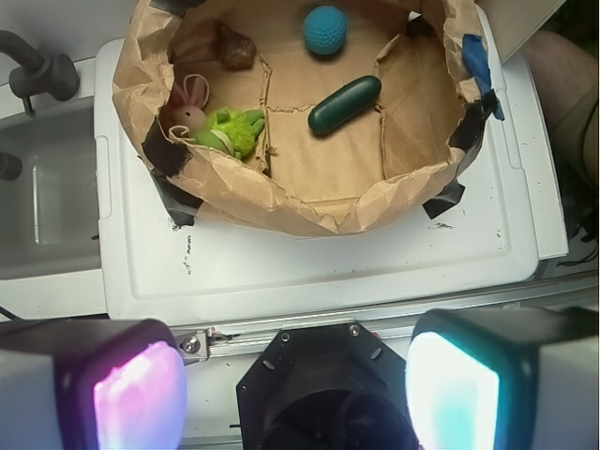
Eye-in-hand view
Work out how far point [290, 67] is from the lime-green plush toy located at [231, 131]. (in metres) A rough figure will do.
0.10 m
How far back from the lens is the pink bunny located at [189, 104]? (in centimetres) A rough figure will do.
28 cm
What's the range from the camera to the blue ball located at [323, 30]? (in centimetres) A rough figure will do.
27 cm
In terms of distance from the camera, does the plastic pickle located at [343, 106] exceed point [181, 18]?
yep
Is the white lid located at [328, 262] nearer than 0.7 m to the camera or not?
yep
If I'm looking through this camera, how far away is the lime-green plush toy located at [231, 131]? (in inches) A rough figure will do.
10 in
